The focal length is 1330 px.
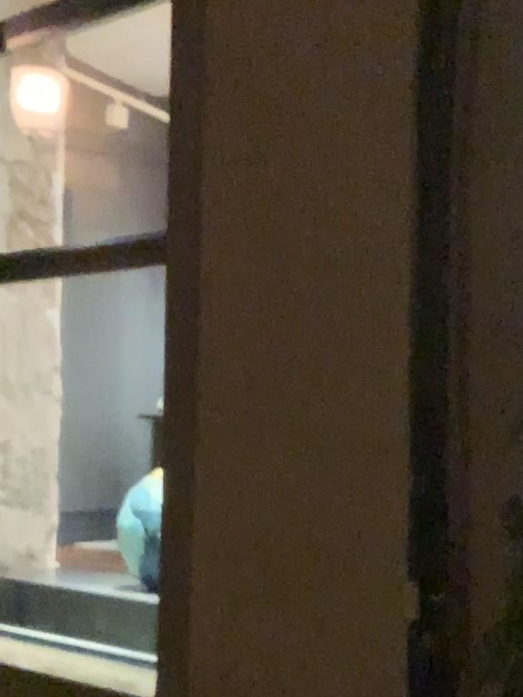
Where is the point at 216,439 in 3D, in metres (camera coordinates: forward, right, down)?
(3.81, -0.13, 0.26)

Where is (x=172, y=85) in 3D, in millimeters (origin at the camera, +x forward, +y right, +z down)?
(4021, -255, -758)

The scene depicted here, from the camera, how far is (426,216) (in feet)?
11.1

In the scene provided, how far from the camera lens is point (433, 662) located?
3198mm

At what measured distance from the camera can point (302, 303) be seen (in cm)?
362

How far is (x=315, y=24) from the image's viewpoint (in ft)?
12.1

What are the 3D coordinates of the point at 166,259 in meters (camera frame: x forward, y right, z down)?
(4.03, -0.28, -0.26)

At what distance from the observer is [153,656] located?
3899 mm

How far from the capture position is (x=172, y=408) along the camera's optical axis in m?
3.92

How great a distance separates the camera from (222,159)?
3872 mm

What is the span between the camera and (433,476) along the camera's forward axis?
11.0 ft

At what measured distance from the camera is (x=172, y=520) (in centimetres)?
385
